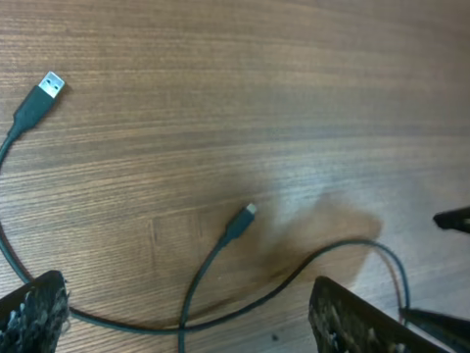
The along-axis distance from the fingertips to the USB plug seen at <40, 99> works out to 13.5 cm.
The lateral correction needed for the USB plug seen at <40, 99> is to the left.
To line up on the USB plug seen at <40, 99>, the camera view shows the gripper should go up.
